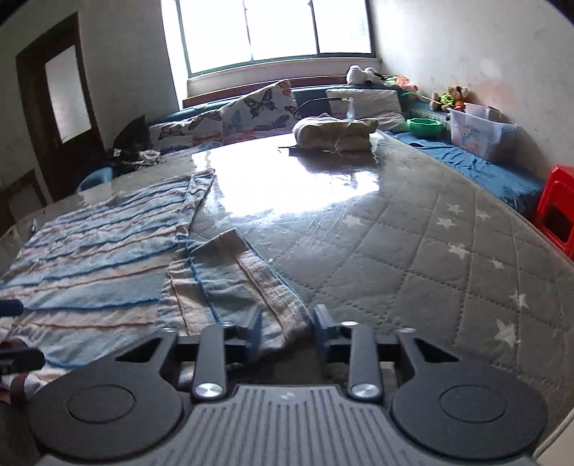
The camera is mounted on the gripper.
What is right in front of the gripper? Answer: A striped cloth
Guess how far the spot at (x=372, y=52) is from the lens. A rough figure will do. Write numbers in words. Answer: Two hundred thirty-one centimetres.
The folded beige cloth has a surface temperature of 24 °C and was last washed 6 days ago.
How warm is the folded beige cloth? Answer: The folded beige cloth is at 24 °C.
Which one is more in the foreground, the spot at (x=403, y=163) or the table near (x=413, y=229)? Answer: The table near (x=413, y=229).
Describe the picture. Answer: A black gripper is in front of a striped cloth spread on a grey quilted surface with stars, with a folded beige cloth, a patterned sofa and a bright window behind.
Looking at this photo, what's the depth of the spot at (x=332, y=41)? A rough figure will do. Write numbers in words. Answer: Two hundred twenty-three centimetres.
